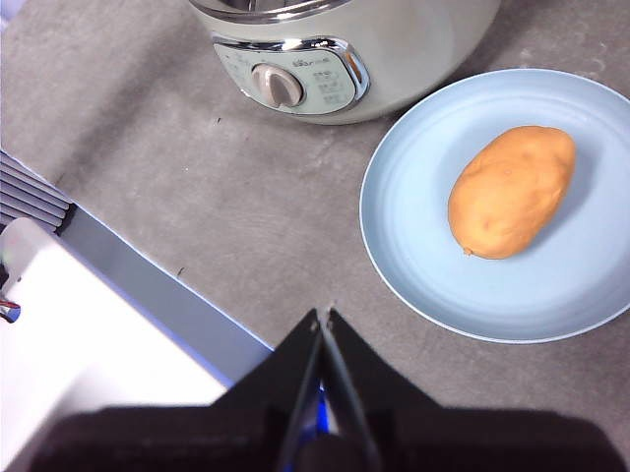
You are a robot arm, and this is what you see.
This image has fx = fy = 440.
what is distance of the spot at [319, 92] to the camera 32.0cm
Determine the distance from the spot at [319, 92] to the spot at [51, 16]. 55.0cm
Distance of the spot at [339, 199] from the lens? 37.4cm
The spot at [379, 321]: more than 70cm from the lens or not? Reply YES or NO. NO
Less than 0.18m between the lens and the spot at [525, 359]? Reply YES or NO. NO
